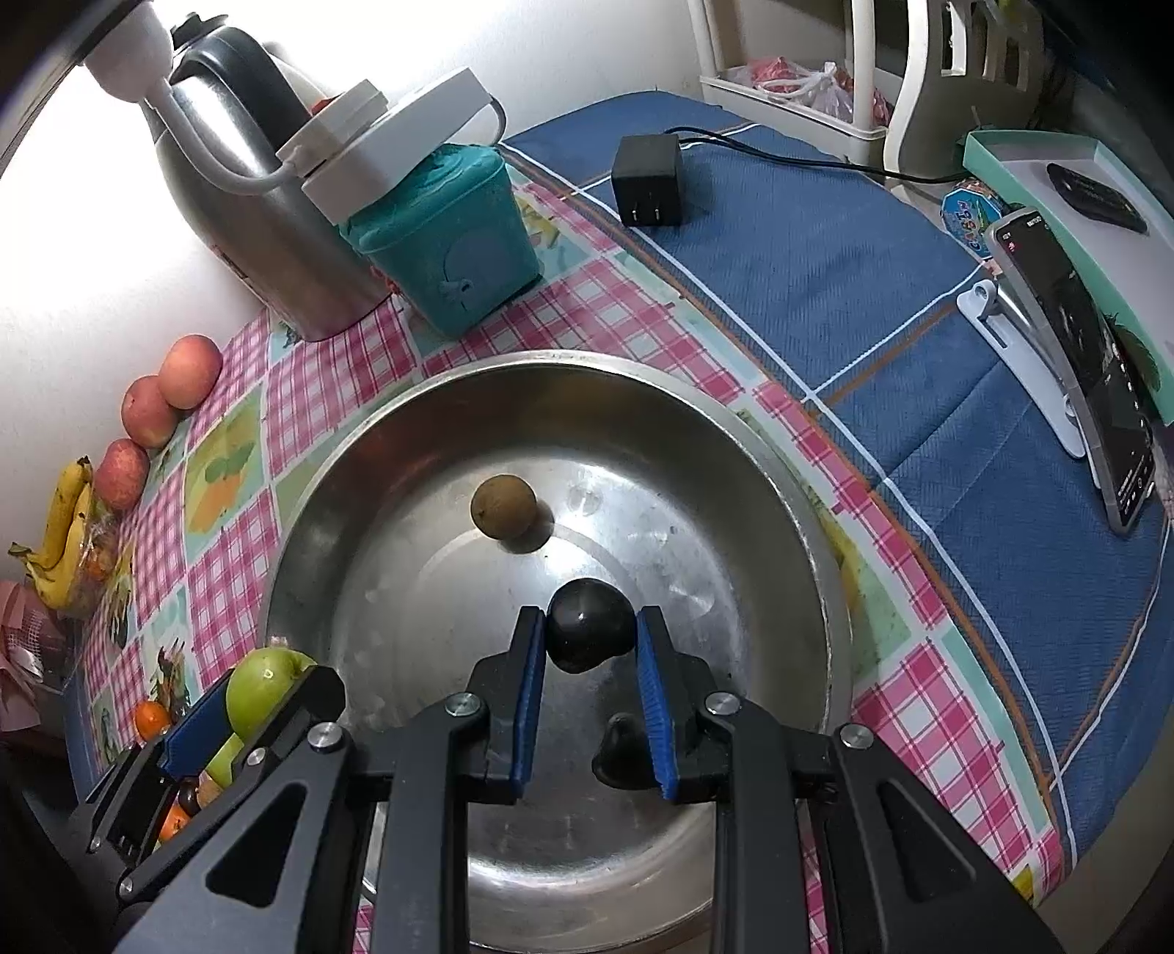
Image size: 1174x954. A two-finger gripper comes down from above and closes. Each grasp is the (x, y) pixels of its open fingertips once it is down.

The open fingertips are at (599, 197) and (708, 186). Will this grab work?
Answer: Yes

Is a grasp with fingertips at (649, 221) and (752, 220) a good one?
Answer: No

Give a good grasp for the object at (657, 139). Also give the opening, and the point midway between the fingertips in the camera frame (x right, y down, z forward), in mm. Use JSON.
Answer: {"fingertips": [[608, 192], [702, 187]], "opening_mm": 60, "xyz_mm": [43, -197, 228]}

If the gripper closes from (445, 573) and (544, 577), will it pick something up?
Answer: No

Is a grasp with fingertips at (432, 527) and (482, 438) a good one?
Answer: No

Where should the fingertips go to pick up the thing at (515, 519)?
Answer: [[475, 561], [551, 470]]

